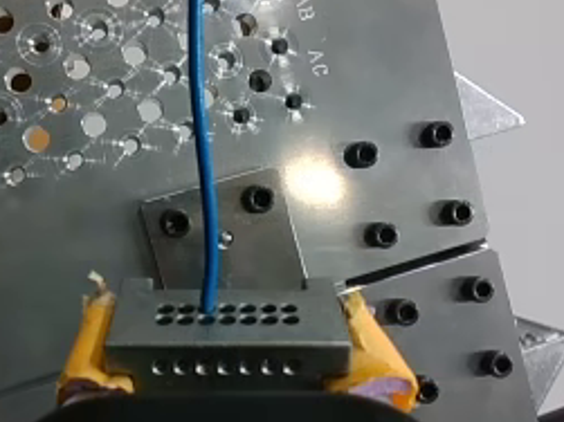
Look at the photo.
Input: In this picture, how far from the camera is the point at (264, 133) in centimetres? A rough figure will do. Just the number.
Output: 24
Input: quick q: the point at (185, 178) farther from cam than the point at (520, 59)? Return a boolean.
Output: False
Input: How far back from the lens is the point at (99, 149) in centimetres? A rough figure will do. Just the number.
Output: 23
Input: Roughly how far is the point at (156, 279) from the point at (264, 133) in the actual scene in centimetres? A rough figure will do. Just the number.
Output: 6
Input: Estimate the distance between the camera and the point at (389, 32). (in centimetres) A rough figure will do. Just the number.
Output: 25
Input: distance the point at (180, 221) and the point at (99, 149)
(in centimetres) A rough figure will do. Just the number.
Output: 4
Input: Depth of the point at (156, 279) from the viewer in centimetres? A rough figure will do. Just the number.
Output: 23
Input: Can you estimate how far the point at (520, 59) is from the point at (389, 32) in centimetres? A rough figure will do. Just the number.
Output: 7
